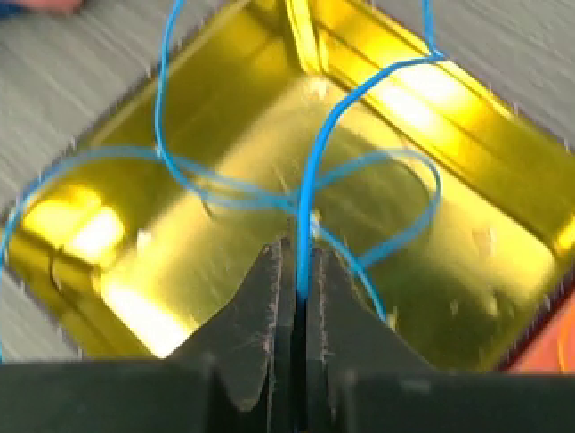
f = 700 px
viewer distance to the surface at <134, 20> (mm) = 347
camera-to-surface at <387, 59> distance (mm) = 296
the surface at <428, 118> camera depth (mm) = 299
